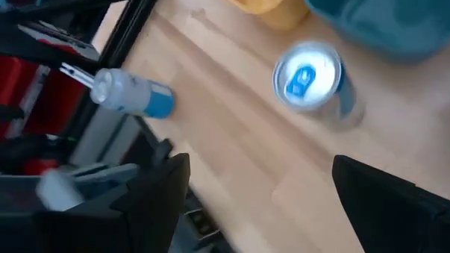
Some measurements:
Excluding the object nearer the right edge of the view, which one remains, the blue-tabbed soda can at pixel [125, 92] or the blue-and-silver soda can at pixel [314, 89]? -> the blue-tabbed soda can
Suppose one were moved onto the camera's line of sight to the other, both keeping their distances. Which of the blue-tabbed soda can at pixel [125, 92] or the blue-and-silver soda can at pixel [314, 89] would be blocked? -> the blue-tabbed soda can
If depth keying removed only the more distant of the blue-tabbed soda can at pixel [125, 92] and the blue-and-silver soda can at pixel [314, 89], would the blue-and-silver soda can at pixel [314, 89] stay in the picture? -> yes
In this photo, which edge of the blue-and-silver soda can at pixel [314, 89] faces toward the blue-tabbed soda can at pixel [125, 92]: right or left? -> left
